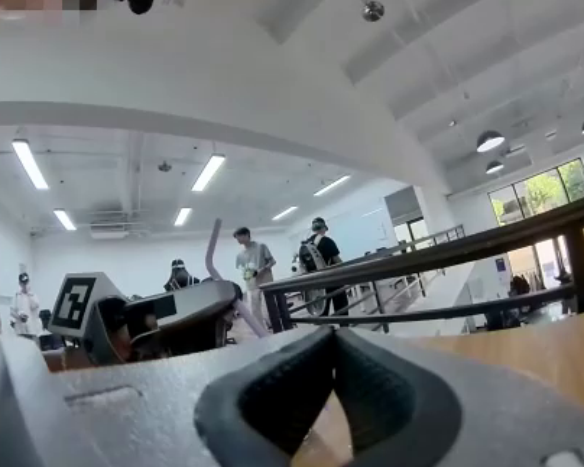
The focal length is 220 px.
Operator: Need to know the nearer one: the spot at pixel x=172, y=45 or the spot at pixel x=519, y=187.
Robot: Pretty sure it's the spot at pixel x=172, y=45.
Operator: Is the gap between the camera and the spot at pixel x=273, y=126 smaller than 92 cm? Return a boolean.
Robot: false
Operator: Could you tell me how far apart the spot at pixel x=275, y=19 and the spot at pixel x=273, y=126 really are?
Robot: It comes to 157 cm.
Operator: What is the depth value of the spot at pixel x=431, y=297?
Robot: Depth: 281 cm.
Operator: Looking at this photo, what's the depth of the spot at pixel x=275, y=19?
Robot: 197 cm from the camera.
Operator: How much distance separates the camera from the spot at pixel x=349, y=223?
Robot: Roughly 552 cm.
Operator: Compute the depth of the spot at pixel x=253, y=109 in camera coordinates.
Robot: Its depth is about 178 cm.
